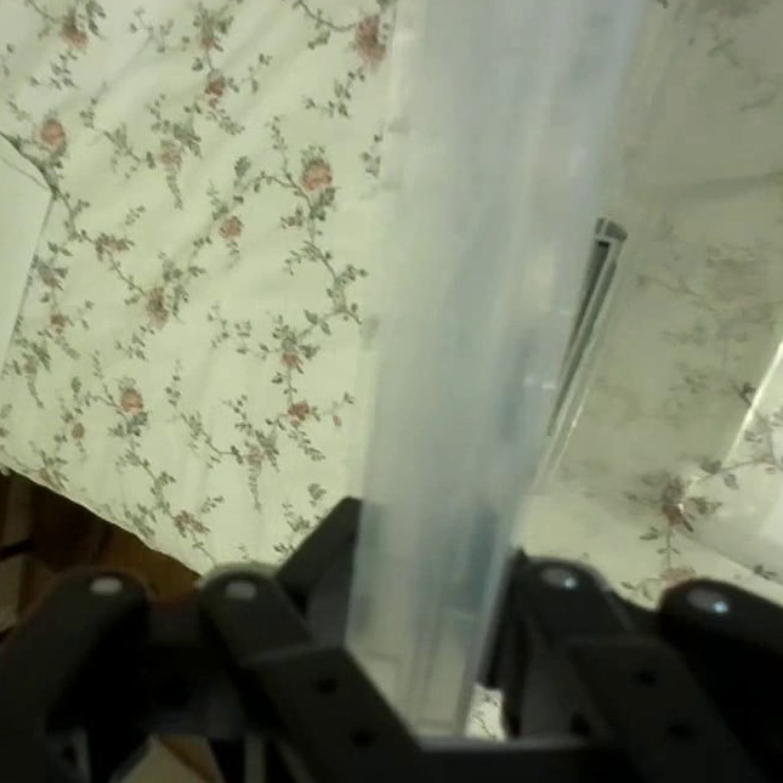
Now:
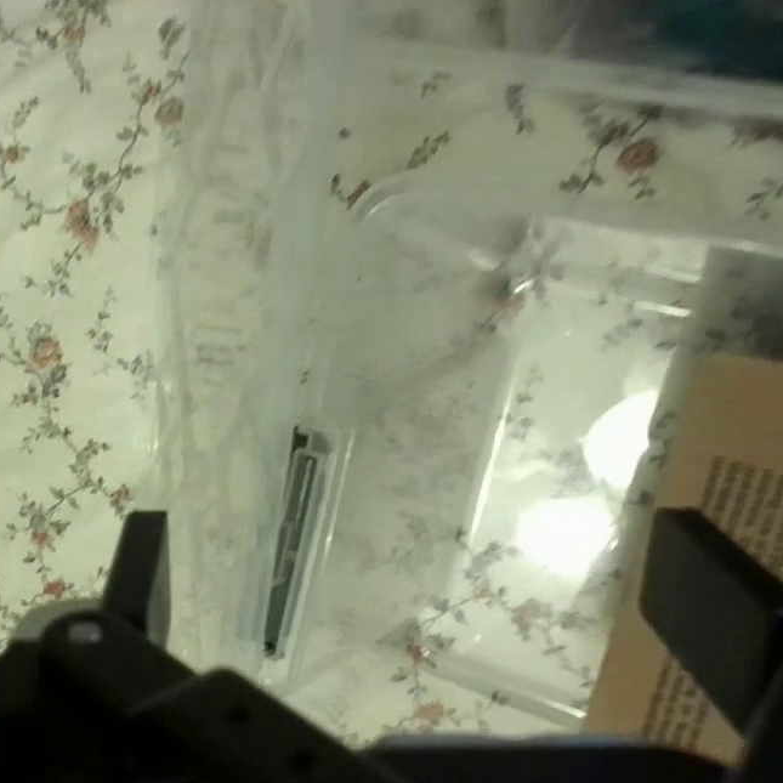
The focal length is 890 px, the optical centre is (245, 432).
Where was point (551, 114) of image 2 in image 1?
out of view
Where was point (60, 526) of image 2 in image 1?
[309, 350]
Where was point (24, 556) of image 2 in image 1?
[273, 377]
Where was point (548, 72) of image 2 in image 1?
out of view
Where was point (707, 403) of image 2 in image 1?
out of view
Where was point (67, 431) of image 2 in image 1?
[328, 255]
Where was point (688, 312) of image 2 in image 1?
out of view
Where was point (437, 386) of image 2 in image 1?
[746, 224]
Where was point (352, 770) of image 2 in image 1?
on the gripper
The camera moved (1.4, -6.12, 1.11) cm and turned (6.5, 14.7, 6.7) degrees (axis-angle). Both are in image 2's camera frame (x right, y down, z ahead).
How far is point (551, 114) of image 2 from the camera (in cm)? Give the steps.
In image 1: out of view, so can't triangulate
Depth: about 59.2 cm
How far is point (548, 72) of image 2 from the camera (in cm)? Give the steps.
In image 1: out of view, so can't triangulate
Depth: about 53.9 cm
